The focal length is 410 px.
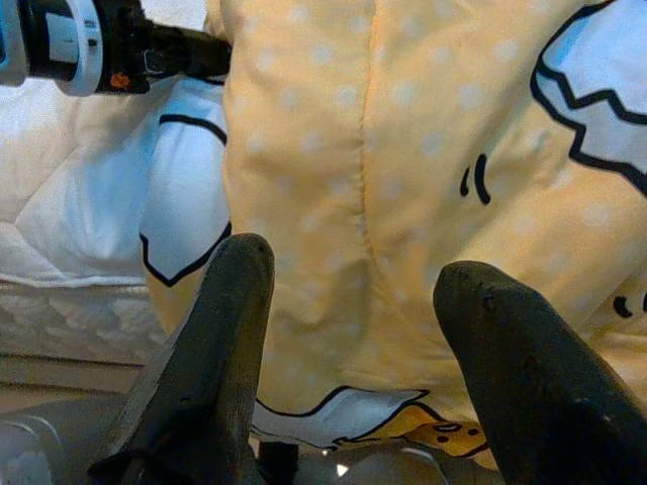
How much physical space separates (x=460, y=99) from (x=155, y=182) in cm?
18.7

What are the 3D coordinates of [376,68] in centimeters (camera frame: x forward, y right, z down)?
(19.3, 2.6, -8.2)

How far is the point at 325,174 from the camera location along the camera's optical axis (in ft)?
0.669

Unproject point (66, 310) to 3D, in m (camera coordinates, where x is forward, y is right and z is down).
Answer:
(0.399, -0.248, 0.067)

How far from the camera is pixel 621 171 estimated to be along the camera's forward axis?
169mm

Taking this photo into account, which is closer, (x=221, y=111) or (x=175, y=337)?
(x=175, y=337)

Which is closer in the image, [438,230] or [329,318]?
[438,230]

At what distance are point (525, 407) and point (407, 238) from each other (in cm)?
13.8

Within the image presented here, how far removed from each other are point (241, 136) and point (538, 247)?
0.511 ft

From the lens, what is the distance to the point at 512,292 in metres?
0.078

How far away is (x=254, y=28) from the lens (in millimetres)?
214

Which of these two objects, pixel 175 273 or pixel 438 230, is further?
pixel 175 273

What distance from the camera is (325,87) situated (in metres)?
0.199

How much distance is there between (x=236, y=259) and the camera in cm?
8.6

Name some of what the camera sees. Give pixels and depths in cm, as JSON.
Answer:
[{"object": "blanket", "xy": [404, 152], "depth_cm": 19.0}]

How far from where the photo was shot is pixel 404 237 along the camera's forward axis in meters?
0.204

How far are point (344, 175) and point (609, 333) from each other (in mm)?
150

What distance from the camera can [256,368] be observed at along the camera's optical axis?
0.268ft
